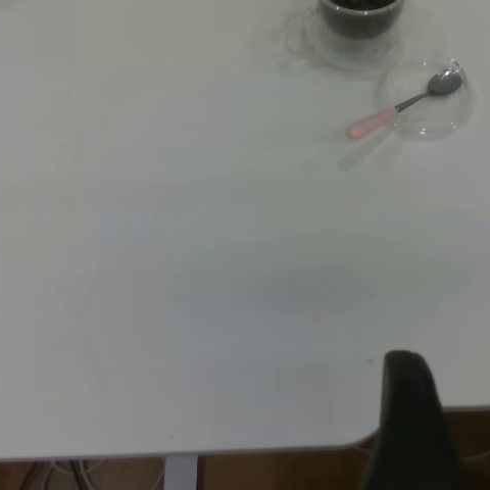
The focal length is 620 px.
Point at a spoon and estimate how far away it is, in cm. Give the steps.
Position in the image: (446, 81)
Edge pixels: (347, 132), (459, 75)
Size in the image = √((459 - 347)² + (132 - 75)²) = 126 px
Real size ≈ 12.1 cm
Distance = focal length · real size / size in the image = 620 · 12.1 / 126 = 59.5 cm
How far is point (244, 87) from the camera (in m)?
0.587
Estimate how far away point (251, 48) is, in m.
0.607
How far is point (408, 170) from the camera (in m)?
0.544
